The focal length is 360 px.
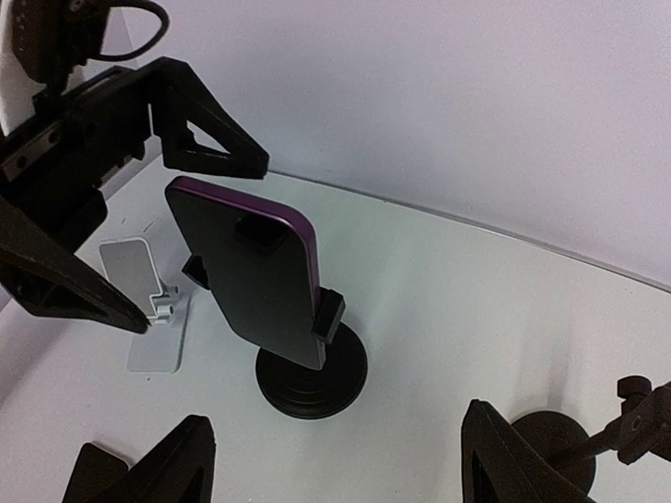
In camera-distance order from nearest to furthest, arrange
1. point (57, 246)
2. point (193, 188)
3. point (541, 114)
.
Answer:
point (57, 246) < point (193, 188) < point (541, 114)

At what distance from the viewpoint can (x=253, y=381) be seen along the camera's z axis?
13.66 inches

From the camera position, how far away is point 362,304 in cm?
40.3

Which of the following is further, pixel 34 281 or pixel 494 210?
pixel 494 210

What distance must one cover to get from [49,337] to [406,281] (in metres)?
0.485

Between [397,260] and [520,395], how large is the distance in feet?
0.715

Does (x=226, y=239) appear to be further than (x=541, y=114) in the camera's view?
No

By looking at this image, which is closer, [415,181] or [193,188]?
[193,188]

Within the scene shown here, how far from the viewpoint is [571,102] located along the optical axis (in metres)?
0.318

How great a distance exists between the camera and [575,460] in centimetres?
20.7

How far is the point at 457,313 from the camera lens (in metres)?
0.384

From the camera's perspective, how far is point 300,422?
31.6 centimetres

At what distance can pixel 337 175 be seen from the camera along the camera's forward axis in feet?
1.848

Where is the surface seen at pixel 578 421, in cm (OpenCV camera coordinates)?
(25.6, 17.4, 28.0)

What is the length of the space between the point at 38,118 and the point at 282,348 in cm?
19.0

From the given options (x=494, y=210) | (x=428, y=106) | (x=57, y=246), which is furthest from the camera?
(x=494, y=210)

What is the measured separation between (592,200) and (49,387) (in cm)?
73.7

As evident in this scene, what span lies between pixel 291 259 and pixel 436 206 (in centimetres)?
42.5

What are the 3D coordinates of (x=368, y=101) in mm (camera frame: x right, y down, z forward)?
(53, -198, 444)

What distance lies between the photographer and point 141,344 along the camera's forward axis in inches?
14.69

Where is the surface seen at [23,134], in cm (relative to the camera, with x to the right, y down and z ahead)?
(-13.6, -5.2, 11.5)

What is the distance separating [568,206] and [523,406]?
0.271 m

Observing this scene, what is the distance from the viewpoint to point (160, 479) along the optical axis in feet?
0.199
